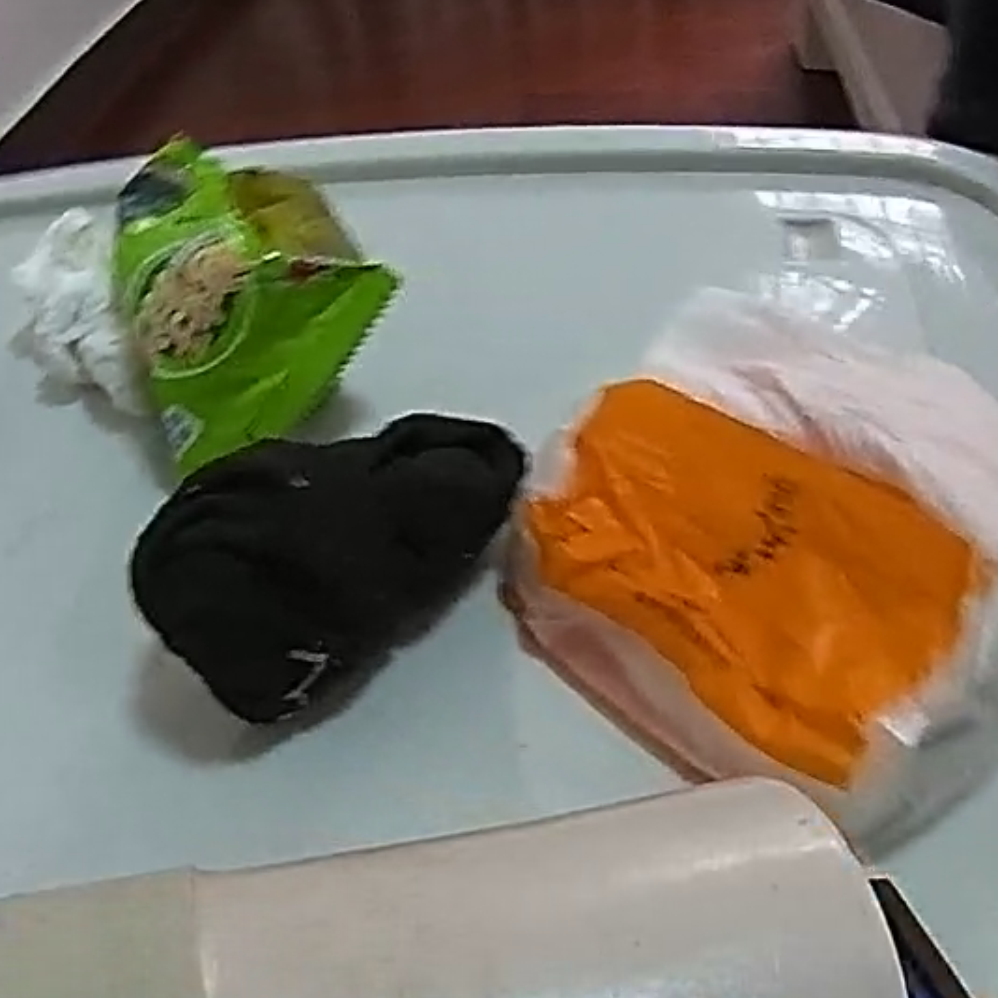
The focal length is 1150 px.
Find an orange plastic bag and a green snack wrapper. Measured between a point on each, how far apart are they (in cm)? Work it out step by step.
Orange plastic bag: at (780, 576), depth ≈ 23.1 cm
Green snack wrapper: at (240, 290), depth ≈ 29.5 cm
Offset in the image plane ≈ 14.6 cm
Depth offset = 29.5 − 23.1 = 6.4 cm
Total distance = √(offset in the image plane² + depth offset²) = √(14.6² + 6.4²) = 15.9 cm
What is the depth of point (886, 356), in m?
0.246
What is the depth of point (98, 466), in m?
0.336
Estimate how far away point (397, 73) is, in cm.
147.1
